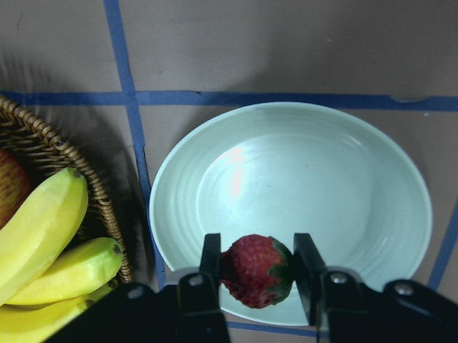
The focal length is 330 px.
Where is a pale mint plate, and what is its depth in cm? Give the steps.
Position in the image: (277, 169)
Edges: (155, 178), (431, 205)
Size in the image = √((431 - 155)² + (205 - 178)²) = 277 px
Real size ≈ 18.2 cm
Depth = focal length × real size / size in the image = 330 × 18.2 / 277 = 21.7 cm
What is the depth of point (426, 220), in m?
0.222
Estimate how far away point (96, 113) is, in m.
0.243
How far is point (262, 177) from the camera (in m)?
0.241
